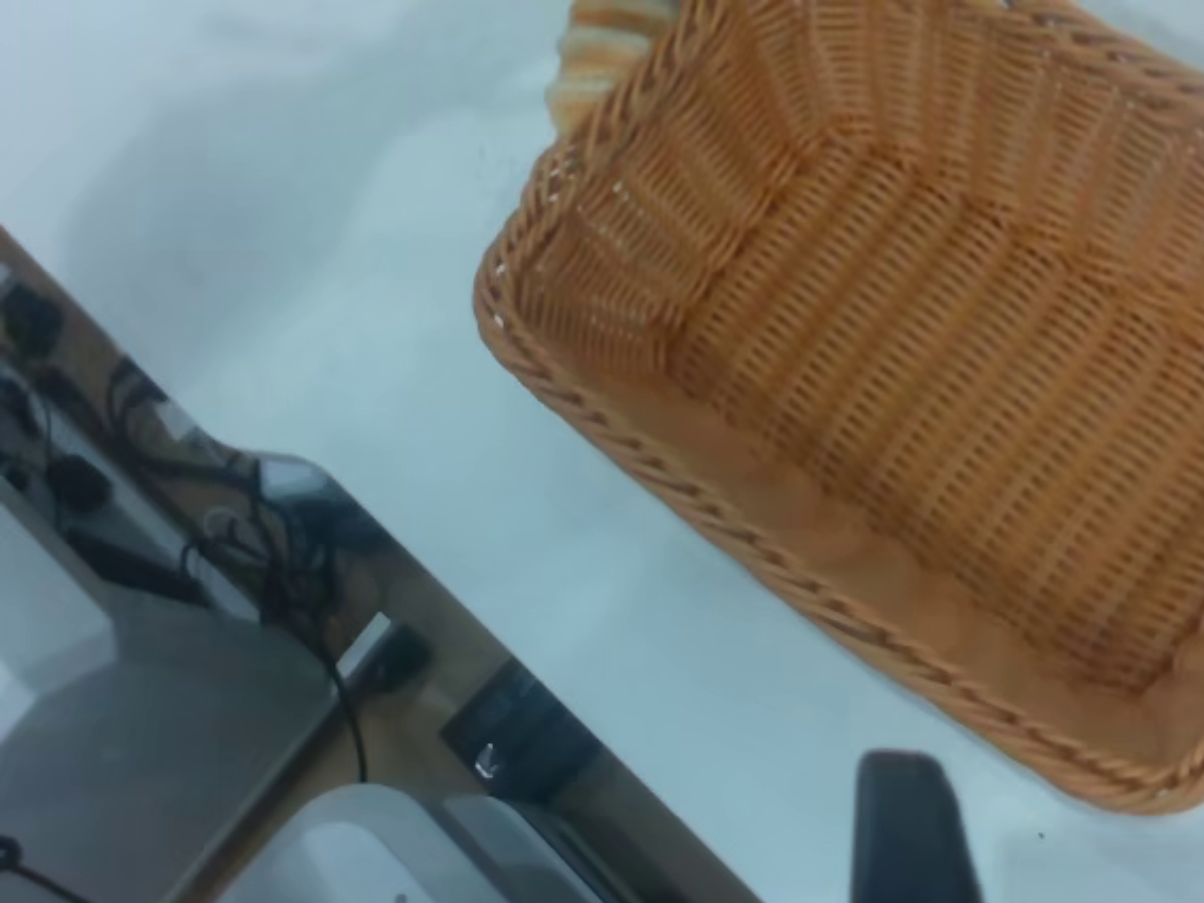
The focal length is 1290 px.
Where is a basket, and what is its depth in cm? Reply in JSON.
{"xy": [956, 302], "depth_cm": 48.1}
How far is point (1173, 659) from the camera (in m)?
0.430
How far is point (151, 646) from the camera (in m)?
1.162
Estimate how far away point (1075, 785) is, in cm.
35.6
